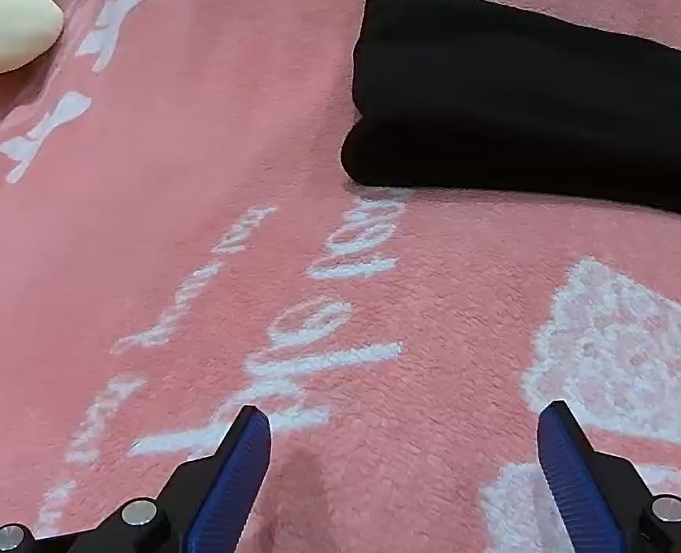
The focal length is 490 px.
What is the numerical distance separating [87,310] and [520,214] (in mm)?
212

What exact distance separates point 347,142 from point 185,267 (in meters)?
0.097

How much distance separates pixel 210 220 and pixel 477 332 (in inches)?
6.08

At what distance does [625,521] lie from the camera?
0.213 ft

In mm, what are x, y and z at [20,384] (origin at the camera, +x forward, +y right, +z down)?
(193, -156, 50)

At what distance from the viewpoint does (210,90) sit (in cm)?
35.7

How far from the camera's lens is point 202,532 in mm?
75

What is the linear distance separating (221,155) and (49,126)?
23.5 cm

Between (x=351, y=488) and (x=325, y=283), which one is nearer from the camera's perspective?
(x=351, y=488)

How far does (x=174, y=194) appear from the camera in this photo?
280 mm

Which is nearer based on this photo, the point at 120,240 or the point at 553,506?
the point at 553,506

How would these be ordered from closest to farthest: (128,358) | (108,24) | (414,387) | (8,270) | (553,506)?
(553,506)
(414,387)
(128,358)
(8,270)
(108,24)

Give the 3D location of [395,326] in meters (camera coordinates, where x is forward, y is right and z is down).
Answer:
(0.163, 0.018, 0.017)

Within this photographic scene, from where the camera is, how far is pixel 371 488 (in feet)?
0.394

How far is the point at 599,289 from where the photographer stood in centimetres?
16.9

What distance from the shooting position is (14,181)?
0.355m

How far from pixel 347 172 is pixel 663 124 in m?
0.174

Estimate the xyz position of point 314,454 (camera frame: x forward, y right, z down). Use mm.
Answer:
(132, -8, 50)

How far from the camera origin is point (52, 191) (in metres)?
0.322

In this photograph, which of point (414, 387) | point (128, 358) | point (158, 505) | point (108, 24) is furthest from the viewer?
point (108, 24)

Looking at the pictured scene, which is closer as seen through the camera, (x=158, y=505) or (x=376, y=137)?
(x=158, y=505)

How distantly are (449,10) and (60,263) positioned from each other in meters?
0.300

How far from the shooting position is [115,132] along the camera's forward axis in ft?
1.177
